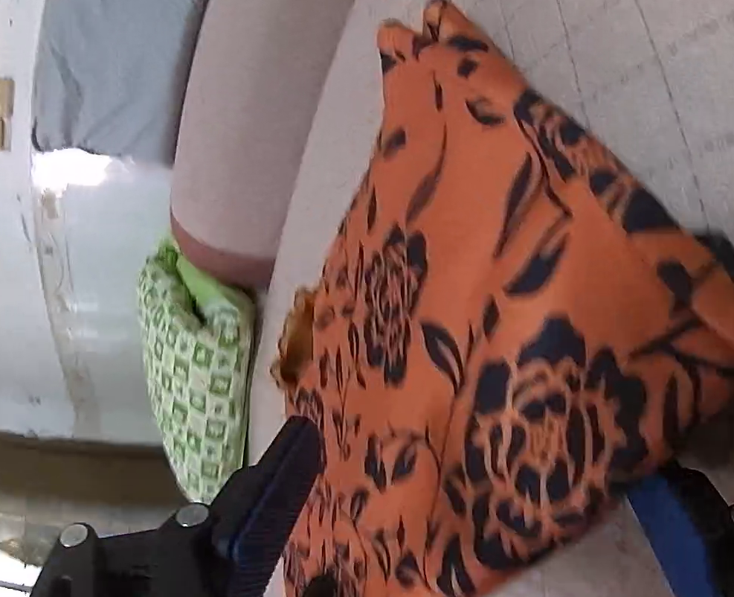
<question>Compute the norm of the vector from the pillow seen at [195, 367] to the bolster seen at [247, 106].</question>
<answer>423mm</answer>
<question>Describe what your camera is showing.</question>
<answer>An orange fabric item with a dark floral print lies on a pale surface in front of the gripper, with a green-and-white patterned item, a rounded greyish-mauve cushion-like object and a grey item behind it.</answer>
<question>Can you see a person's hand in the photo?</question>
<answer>No, none is visible.</answer>
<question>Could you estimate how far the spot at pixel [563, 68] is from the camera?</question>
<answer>Approximately 142mm.</answer>
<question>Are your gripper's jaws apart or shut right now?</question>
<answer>The gripper is open, with its jaws spread wide apart.</answer>
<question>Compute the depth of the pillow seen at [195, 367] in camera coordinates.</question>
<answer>It's about 743mm away.</answer>
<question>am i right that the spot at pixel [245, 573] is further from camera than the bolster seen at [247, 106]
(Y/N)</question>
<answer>N</answer>
